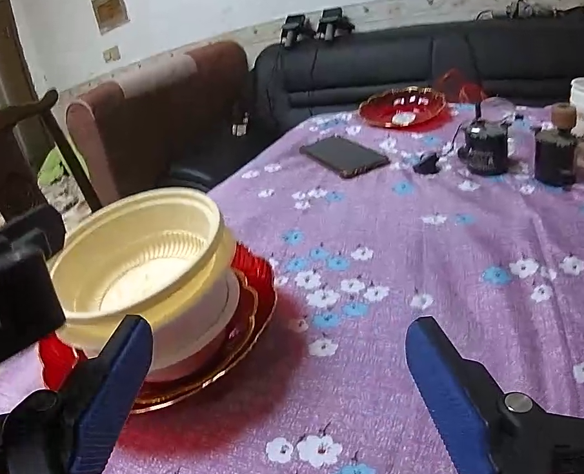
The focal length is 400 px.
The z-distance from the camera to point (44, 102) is seven hundred sixty-one millimetres.
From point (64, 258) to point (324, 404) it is two hundred twenty-one millimetres.
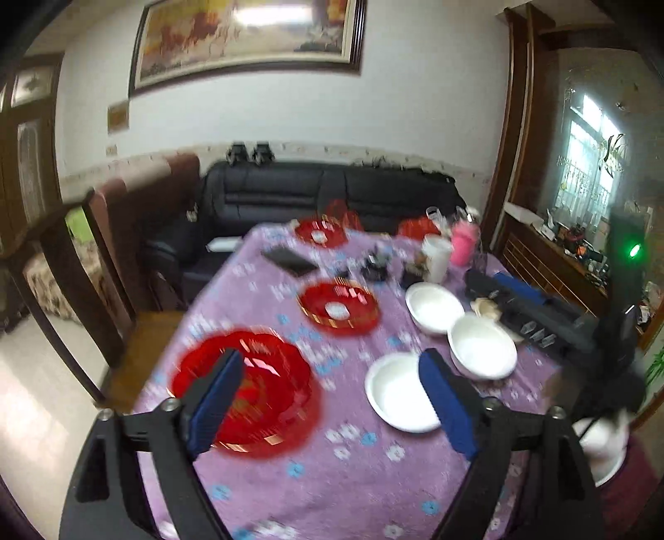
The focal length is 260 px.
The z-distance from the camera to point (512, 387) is three hundred seventy millimetres.
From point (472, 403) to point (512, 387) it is four hundred fifty-four millimetres.
